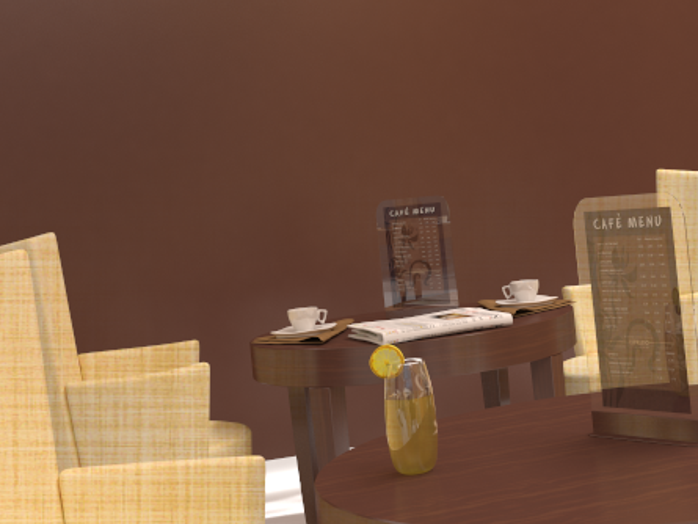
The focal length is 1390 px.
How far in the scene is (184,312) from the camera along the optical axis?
16.8ft

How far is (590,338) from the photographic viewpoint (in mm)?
1969

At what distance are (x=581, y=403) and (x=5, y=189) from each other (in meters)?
3.19

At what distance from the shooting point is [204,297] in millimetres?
5141

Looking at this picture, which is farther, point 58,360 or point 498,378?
point 498,378

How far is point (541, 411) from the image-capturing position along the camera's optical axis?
2206 millimetres

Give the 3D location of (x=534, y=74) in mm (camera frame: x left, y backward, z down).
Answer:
(-707, -5272, -718)

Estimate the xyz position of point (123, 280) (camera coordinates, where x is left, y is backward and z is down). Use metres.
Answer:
(0.79, -5.08, 0.06)

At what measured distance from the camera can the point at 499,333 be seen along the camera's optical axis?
11.2ft

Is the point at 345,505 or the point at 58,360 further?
the point at 58,360

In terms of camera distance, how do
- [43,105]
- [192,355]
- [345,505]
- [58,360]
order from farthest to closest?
1. [43,105]
2. [192,355]
3. [58,360]
4. [345,505]

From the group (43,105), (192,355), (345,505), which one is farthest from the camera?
(43,105)

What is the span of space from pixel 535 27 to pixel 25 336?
343 cm

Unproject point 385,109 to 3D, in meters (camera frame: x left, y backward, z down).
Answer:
(-0.13, -5.22, -0.57)

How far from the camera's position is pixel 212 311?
5.15m

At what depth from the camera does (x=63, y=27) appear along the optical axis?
501cm

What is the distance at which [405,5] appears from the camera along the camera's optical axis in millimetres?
5208

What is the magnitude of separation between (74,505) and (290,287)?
3.01 m

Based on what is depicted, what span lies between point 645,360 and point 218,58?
11.3 feet

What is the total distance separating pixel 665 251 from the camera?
1833 millimetres

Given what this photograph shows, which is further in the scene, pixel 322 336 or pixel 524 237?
pixel 524 237

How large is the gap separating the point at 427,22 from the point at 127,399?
2383mm

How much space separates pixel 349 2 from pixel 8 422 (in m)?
3.27
